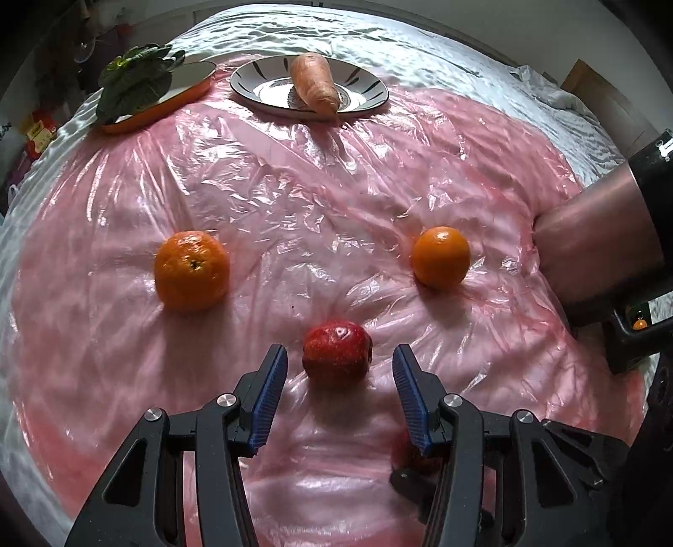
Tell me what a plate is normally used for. A plate is normally used for holding or serving food.
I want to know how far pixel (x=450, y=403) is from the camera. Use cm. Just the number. 7.4
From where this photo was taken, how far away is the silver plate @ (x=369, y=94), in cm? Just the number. 26.2
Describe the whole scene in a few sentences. A black two-fingered gripper with blue pads reaches over a surface covered in shiny pink plastic. Two orange fruits and a red fruit lie on the plastic, with two plates holding a carrot-like vegetable and some leafy greens at the far side. A dark metallic cylindrical object is at the right.
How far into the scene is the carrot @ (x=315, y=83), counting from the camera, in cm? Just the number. 18.7
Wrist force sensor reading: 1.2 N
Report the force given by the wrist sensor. 1.2 N
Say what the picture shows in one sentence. A robot gripper is positioned over a pink plastic covering with several fruits on it and plates of vegetables behind them.
